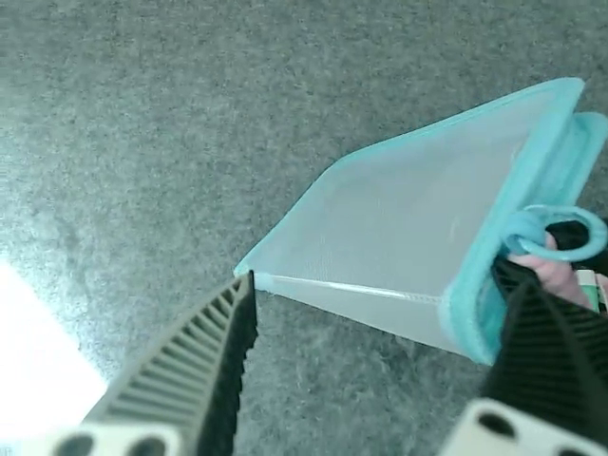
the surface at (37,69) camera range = 13.6 inches
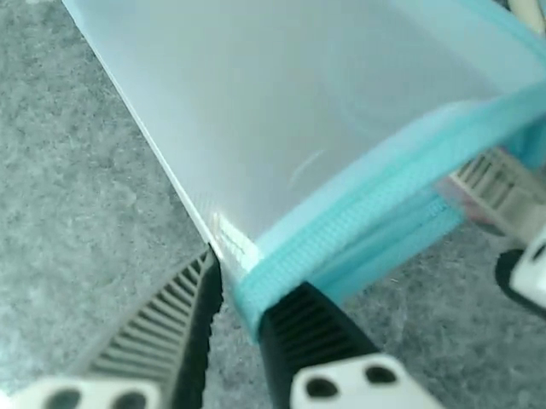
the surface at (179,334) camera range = 3.4 inches
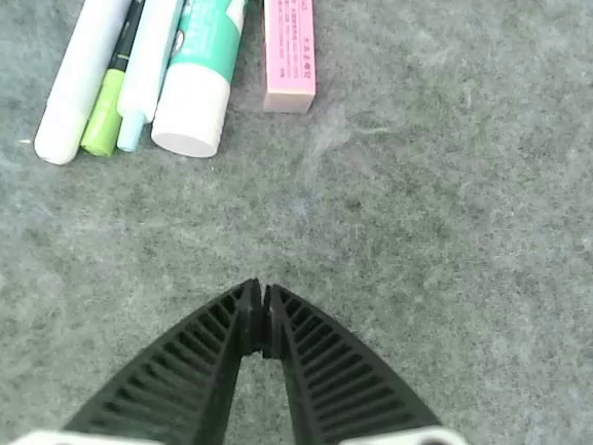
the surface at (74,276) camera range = 5.4 inches
